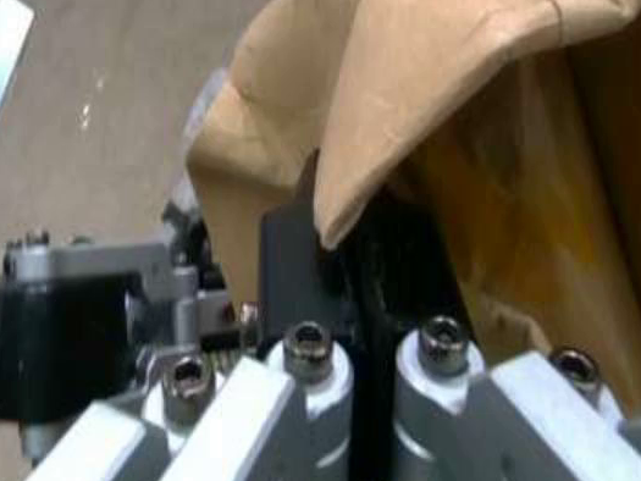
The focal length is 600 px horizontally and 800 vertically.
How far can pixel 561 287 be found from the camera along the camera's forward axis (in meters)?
0.130

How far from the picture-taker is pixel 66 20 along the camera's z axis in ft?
4.415

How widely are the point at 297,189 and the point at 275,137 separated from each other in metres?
0.010

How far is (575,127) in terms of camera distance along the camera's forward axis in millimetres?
123

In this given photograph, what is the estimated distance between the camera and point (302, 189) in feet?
0.440

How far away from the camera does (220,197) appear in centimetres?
14.3

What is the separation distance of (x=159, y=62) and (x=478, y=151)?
1.042 metres

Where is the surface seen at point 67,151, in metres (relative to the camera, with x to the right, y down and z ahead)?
(-0.460, -0.122, 1.048)

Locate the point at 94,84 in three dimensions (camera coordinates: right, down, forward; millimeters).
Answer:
(-446, -231, 1134)

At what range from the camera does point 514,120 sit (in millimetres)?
122

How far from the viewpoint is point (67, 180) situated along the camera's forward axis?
3.286 ft

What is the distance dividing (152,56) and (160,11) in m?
0.120

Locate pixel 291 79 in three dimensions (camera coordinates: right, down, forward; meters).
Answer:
(-0.007, -0.027, 0.131)

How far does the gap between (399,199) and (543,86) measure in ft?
0.109

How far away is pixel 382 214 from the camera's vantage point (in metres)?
0.124

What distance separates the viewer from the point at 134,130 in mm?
1000

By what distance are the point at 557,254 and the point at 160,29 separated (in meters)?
1.124

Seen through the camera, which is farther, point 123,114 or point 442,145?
point 123,114

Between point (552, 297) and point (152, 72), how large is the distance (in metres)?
1.039

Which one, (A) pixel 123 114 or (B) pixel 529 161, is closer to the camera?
(B) pixel 529 161
